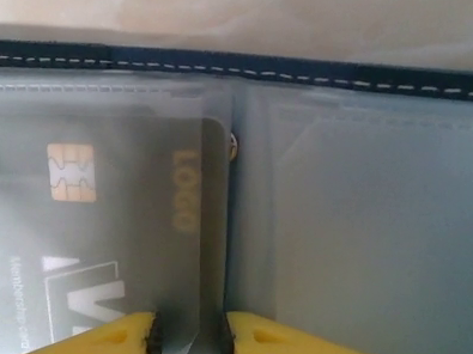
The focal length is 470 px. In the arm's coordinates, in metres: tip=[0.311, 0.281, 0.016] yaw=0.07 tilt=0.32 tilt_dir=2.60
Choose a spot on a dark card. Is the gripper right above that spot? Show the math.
Dark card: pixel (46, 224)
Where the gripper would land: (192, 334)
Error right in the picture ≈ -0.026 m
Error up in the picture ≈ 0.023 m
Picture right, in the arm's axes = (cos(yaw), sin(yaw)) = (cos(0.07), sin(0.07)) = (0.998, 0.070)
Picture up, in the arm's axes = (-sin(yaw), cos(yaw)) = (-0.070, 0.998)
Move = error right × picture right + error up × picture up = -0.026 × (0.998, 0.070) + 0.023 × (-0.070, 0.998) = (-0.028, 0.021) m
Goal = tip + move = (0.311, 0.281) + (-0.028, 0.021) = (0.283, 0.302) m
Distance to move = √((-0.028)² + 0.021²) = 0.035 m
Lined up (within 0.02 m)? 0.035 ≥ 0.02, so no
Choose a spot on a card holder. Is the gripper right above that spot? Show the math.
Card holder: pixel (165, 60)
Where the gripper would land: (192, 334)
Error right in the picture ≈ -0.005 m
Error up in the picture ≈ 0.053 m
Picture right, in the arm's axes = (cos(yaw), sin(yaw)) = (cos(0.07), sin(0.07)) = (0.998, 0.070)
Picture up, in the arm's axes = (-sin(yaw), cos(yaw)) = (-0.070, 0.998)
Move = error right × picture right + error up × picture up = -0.005 × (0.998, 0.070) + 0.053 × (-0.070, 0.998) = (-0.009, 0.053) m
Goal = tip + move = (0.311, 0.281) + (-0.009, 0.053) = (0.302, 0.334) m
Distance to move = √((-0.009)² + 0.053²) = 0.054 m
Lined up (within 0.02 m)? 0.054 ≥ 0.02, so no
